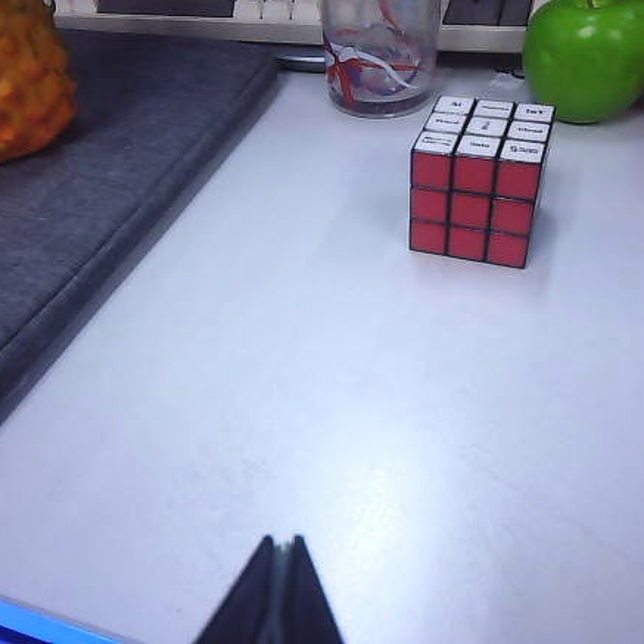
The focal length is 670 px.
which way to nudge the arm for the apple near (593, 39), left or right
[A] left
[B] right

[B]

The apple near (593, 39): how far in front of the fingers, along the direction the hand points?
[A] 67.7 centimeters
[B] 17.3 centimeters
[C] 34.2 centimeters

[C]

